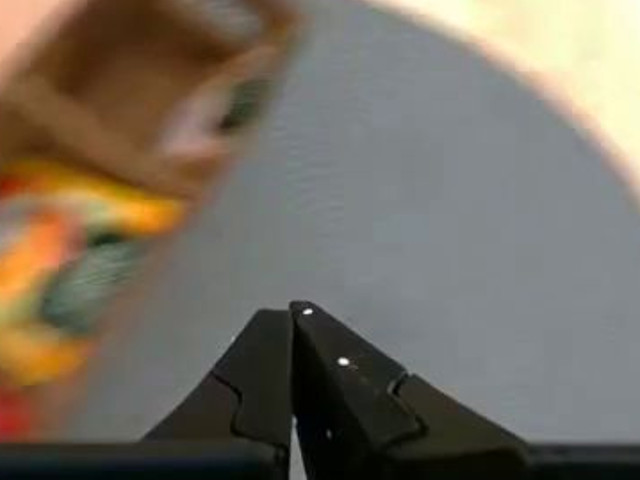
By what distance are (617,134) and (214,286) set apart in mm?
255

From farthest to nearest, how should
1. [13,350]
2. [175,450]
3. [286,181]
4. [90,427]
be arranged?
[286,181], [90,427], [13,350], [175,450]

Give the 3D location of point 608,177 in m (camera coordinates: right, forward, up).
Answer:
(0.154, 0.339, 0.034)

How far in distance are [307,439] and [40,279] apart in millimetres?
121

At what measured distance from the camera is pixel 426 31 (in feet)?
1.08

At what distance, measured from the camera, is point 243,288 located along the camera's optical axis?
0.24 meters

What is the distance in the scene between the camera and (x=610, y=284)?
1.021 ft

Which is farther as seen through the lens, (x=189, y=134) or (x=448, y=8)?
(x=448, y=8)

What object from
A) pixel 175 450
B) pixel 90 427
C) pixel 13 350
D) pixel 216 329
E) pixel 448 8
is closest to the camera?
pixel 175 450

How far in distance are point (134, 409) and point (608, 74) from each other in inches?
13.07

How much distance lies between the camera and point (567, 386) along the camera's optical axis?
28.0 centimetres

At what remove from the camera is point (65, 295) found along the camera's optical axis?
0.573ft

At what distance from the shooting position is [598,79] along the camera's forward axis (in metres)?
0.37

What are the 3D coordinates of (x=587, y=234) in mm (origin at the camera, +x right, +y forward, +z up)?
(134, 317, 3)

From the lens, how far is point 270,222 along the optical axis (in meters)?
0.25

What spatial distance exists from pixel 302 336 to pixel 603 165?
0.982 feet

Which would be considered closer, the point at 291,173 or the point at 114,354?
the point at 114,354

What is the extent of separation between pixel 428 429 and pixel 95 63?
0.701ft

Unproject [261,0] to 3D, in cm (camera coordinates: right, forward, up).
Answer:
(-2.3, 22.4, 9.3)

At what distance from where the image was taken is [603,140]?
34.8 cm

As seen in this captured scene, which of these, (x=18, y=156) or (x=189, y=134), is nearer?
(x=18, y=156)

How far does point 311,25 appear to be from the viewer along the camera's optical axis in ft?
0.98

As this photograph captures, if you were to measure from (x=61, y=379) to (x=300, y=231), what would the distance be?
12.1 centimetres
